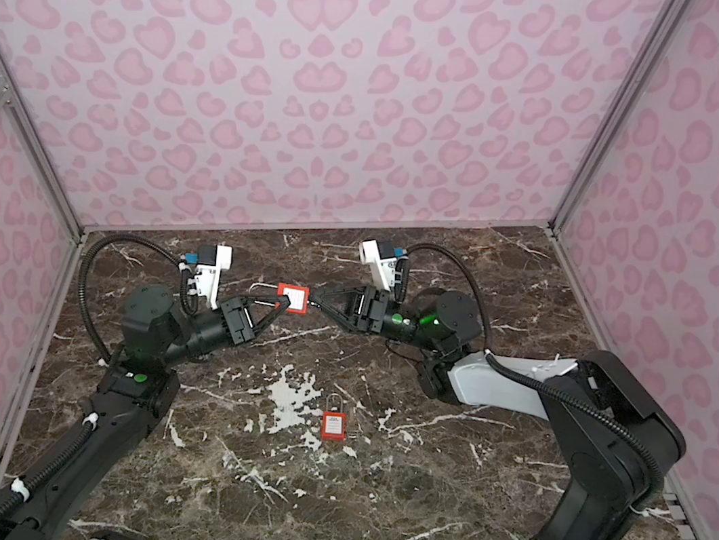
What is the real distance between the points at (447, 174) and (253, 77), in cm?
49.0
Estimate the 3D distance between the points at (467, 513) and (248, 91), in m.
0.853
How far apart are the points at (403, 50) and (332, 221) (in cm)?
44.2
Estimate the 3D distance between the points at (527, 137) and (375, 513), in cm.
81.5
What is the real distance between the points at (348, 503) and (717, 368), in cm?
64.3
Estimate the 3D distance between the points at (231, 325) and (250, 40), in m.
0.565
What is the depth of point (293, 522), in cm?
81.3
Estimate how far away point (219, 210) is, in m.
1.231
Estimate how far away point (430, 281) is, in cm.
112.2
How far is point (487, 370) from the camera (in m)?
0.636
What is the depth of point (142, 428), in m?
0.585
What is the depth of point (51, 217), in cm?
117.8
